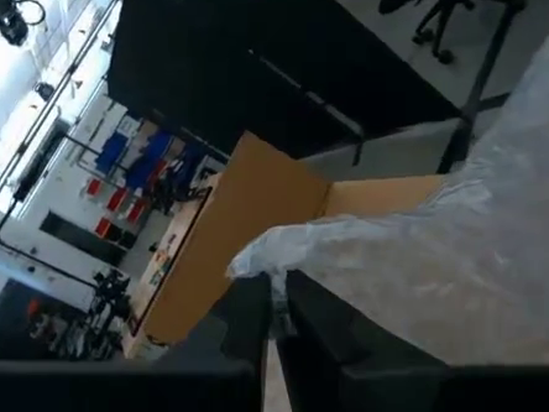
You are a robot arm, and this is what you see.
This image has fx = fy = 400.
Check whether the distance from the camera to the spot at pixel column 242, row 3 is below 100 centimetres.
No.
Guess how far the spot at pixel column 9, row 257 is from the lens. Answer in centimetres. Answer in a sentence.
The spot at pixel column 9, row 257 has a depth from the camera of 404 centimetres.
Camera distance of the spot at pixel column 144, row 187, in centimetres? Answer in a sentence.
The spot at pixel column 144, row 187 has a depth from the camera of 437 centimetres.
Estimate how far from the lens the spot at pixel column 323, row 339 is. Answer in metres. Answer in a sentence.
Seen from the camera, the spot at pixel column 323, row 339 lies at a depth of 0.07 metres.
